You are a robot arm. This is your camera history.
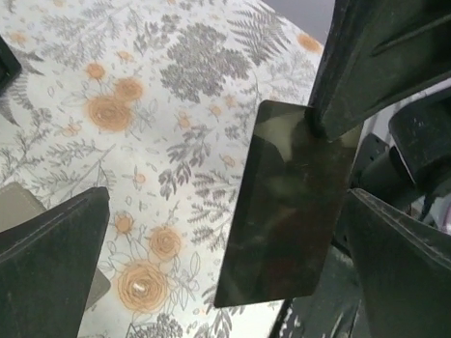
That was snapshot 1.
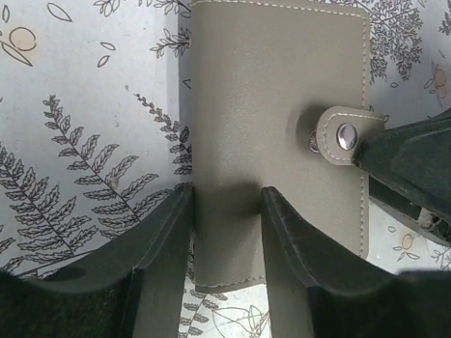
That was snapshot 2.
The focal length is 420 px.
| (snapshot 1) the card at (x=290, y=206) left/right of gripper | Right. |
